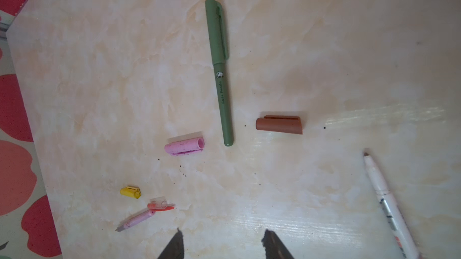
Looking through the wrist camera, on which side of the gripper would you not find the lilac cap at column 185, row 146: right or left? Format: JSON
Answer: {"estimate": "right"}
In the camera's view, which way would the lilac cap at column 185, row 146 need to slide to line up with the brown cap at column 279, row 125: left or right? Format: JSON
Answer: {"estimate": "right"}
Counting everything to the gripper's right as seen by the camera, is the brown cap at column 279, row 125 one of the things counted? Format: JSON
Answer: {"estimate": "yes"}
